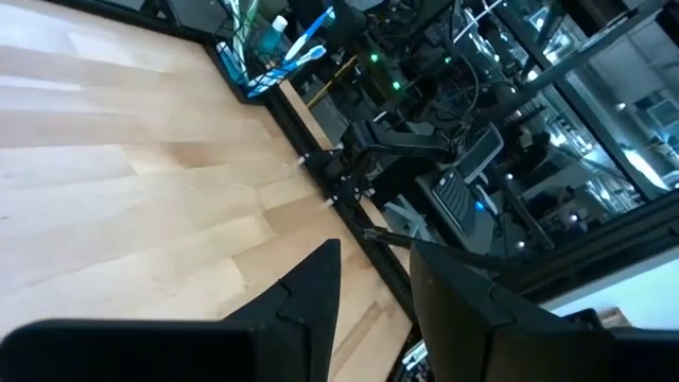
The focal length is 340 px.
Question: Which object has the greater depth, the spot at pixel column 19, row 279 or the spot at pixel column 401, row 158? Tell me briefly.
Answer: Looks like the spot at pixel column 401, row 158.

Question: How far off is the spot at pixel column 401, row 158 from the spot at pixel column 611, row 34, in mm? No need to be exact. Tell me briefly.
Answer: That's roughly 2628 mm.

Question: Given the spot at pixel column 530, row 312 and the spot at pixel column 623, row 262, return the one farther from the camera. Tell me briefly.
Answer: The farther one is the spot at pixel column 623, row 262.

Question: I'd like the distance from the camera to the spot at pixel column 34, row 327. (Unit: mm) No need to be exact. Tell me briefly.
Answer: Around 35 mm.

Question: Tell me the distance from the viewpoint to the spot at pixel column 257, row 206. (Unit: mm) No need to be exact. Tell me briefly.
Answer: I'd estimate 545 mm.

Question: How far is it from the spot at pixel column 19, row 279 over to the spot at pixel column 34, row 327, in mm? No need to be exact. Tell me briefly.
Answer: About 342 mm, straight-line.

Question: Is the spot at pixel column 611, row 34 less than 1000 mm out from the lens? Answer yes or no.
Answer: No.

